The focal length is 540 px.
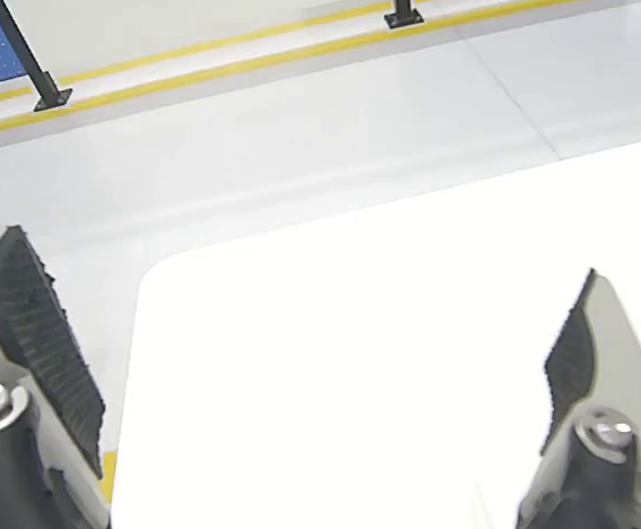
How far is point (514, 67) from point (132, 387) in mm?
1795

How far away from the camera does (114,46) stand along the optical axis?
6.700 feet

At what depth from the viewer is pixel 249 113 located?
6.134 feet

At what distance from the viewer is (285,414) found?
1.011 ft

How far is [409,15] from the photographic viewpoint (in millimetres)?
2068

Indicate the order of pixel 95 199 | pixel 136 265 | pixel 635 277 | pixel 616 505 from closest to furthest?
pixel 616 505, pixel 635 277, pixel 136 265, pixel 95 199

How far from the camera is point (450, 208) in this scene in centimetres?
40.5

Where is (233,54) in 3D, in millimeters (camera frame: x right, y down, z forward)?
(-344, -828, 2106)

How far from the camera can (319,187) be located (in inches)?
60.88

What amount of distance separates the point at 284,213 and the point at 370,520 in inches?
50.09

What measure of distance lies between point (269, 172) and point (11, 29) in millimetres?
1165

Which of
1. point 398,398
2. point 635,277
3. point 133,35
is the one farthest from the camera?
point 133,35

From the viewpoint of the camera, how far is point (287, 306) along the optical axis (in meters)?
0.364

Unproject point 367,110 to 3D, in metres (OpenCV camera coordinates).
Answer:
(0.155, -0.506, 1.761)

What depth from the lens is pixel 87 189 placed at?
1736 mm

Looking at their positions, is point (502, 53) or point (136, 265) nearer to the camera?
point (136, 265)

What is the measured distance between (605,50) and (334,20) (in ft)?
3.273

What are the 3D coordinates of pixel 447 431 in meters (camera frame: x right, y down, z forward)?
(0.066, 0.088, 0.286)

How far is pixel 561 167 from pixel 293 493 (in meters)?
0.311

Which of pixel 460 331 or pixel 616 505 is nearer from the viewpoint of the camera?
pixel 616 505

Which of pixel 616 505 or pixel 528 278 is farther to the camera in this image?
pixel 528 278

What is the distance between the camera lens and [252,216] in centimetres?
150.9

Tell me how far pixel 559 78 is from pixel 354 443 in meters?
1.737
